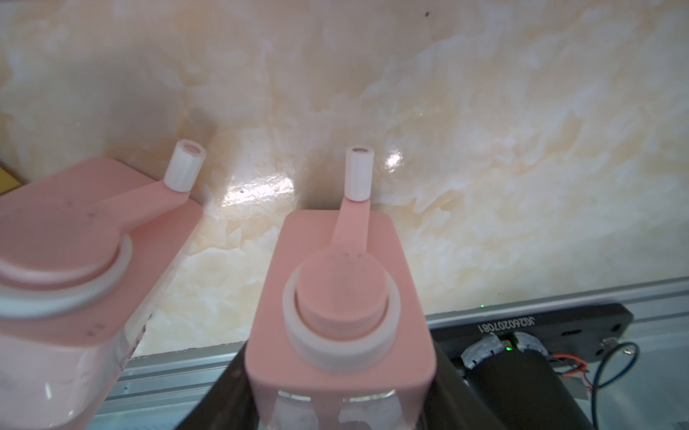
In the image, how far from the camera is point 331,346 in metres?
0.061

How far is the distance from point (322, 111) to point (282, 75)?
22mm

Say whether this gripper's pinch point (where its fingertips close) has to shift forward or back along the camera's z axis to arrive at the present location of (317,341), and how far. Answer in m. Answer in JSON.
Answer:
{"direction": "back", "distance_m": 0.034}

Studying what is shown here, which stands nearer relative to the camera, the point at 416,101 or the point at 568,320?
the point at 416,101

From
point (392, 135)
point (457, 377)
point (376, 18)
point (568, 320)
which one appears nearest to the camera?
point (457, 377)

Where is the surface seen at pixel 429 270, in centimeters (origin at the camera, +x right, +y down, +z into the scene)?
(6.5, 4.2, 16.7)

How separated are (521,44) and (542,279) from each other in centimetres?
15.4

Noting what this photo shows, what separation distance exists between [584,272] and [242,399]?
232 mm

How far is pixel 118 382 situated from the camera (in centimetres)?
22.8

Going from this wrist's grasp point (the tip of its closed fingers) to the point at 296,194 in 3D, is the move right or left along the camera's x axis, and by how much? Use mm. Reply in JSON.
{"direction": "left", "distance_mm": 23}

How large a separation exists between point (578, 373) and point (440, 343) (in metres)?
0.142

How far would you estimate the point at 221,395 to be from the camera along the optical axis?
63mm

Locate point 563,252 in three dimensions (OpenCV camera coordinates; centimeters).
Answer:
(15.4, 2.9, 16.3)

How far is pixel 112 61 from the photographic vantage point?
0.100 m

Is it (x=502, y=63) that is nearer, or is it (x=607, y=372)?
(x=502, y=63)

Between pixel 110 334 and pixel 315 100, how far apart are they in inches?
4.24

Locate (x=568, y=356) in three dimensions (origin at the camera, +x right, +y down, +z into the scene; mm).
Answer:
(199, 121, 206)

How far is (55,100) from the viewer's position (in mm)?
107

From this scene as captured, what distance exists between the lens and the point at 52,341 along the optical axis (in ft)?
0.214

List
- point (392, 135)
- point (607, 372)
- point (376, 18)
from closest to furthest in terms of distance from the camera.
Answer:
point (376, 18) → point (392, 135) → point (607, 372)

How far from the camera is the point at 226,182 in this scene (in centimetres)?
12.9

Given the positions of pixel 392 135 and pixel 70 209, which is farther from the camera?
pixel 392 135

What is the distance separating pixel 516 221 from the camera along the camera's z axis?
149 mm

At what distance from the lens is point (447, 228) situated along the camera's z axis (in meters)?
0.149

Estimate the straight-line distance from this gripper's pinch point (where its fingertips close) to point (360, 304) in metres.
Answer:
0.042

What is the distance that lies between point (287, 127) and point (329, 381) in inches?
3.80

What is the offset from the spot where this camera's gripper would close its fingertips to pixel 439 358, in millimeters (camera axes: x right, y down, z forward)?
(33, -4, -16)
